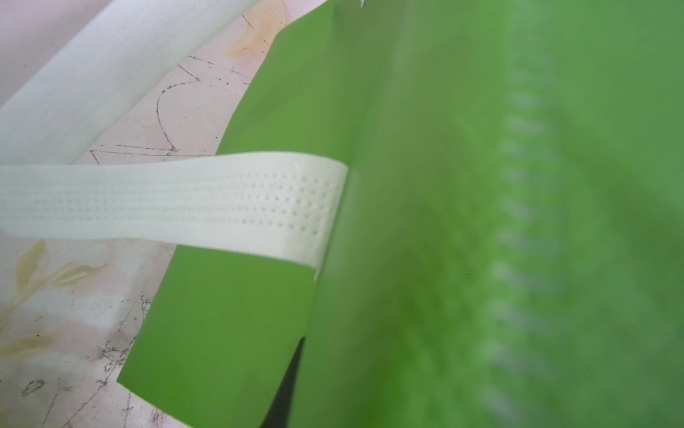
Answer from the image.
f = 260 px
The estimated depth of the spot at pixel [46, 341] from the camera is 16.2 centimeters.
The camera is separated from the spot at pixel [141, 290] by 19.0 centimeters.
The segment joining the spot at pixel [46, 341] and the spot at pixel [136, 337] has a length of 4.8 centimeters.
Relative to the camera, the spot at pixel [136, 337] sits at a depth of 18.4 centimeters.
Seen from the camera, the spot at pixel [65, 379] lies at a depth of 16.3 centimeters.
